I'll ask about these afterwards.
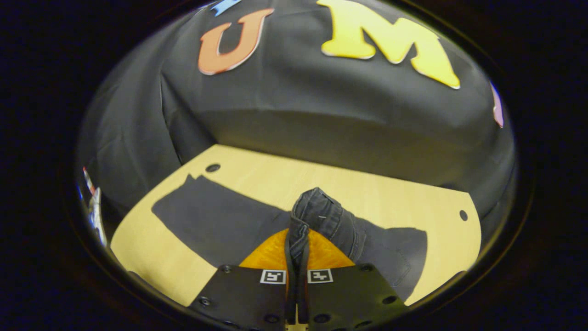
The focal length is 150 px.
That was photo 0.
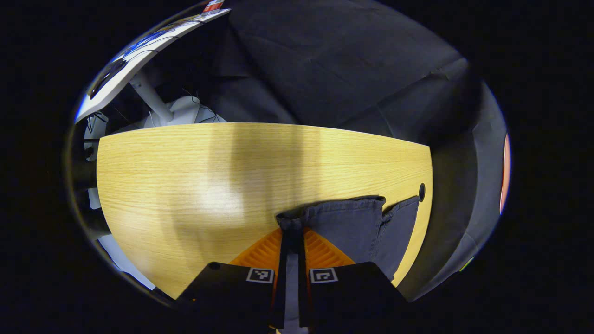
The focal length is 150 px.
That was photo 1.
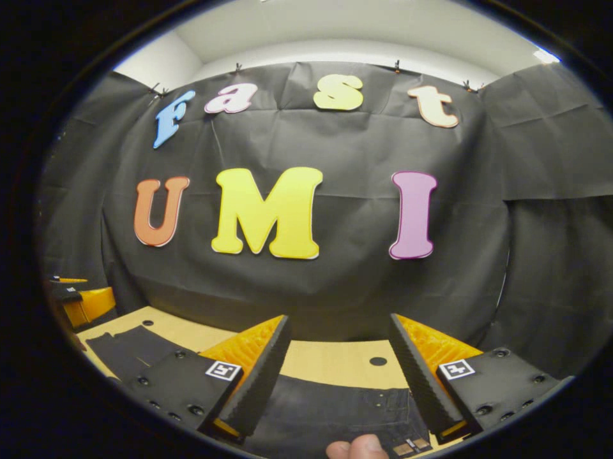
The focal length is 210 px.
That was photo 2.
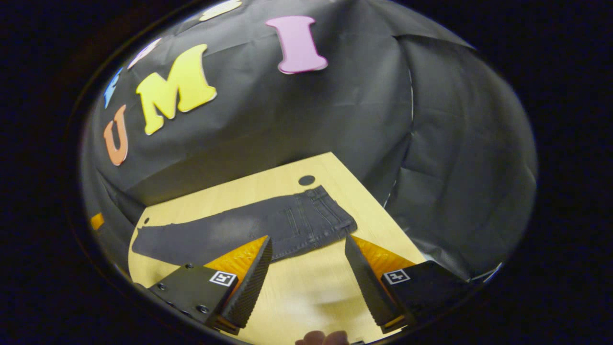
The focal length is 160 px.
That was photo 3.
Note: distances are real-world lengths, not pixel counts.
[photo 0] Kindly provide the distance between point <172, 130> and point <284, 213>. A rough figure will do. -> Somewhere around 22 inches.
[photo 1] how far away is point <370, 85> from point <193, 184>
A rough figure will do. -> Close to 21 inches.
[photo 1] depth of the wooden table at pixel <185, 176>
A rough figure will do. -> Maybe 4 inches.
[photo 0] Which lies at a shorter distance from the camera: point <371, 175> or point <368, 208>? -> Closer: point <368, 208>
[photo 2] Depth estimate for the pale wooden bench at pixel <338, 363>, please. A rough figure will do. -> Looks like 18 inches.
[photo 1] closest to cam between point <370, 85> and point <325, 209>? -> Point <325, 209>, it seems.
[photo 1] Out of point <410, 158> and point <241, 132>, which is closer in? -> That would be point <241, 132>.
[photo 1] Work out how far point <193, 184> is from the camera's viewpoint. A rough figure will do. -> Somewhere near 4 inches.
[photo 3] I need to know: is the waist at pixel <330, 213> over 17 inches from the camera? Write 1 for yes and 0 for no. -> 0
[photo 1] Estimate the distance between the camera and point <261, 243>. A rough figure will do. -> 4 inches or so.
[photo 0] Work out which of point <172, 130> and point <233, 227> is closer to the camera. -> That's point <233, 227>.
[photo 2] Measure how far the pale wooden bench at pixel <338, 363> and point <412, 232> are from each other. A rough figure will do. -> About 20 inches apart.
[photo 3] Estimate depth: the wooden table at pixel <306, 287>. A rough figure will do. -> Looks like 8 inches.
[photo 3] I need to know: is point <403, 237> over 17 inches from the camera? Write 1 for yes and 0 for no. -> 0
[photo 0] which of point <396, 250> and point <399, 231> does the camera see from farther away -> Point <399, 231>, by depth.
